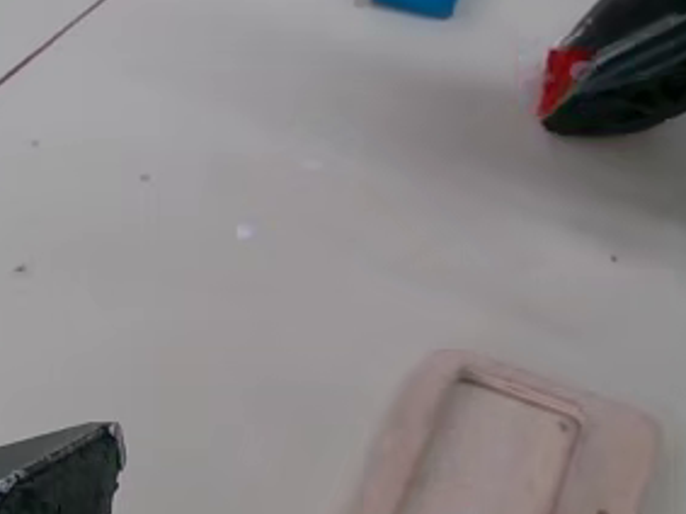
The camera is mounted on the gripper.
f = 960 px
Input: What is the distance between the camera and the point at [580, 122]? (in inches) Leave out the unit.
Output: 11.8
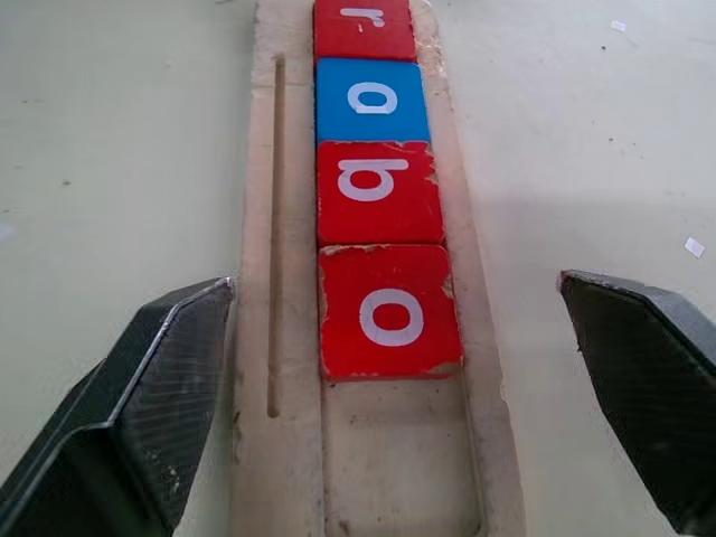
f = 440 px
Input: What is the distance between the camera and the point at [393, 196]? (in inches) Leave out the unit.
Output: 4.4
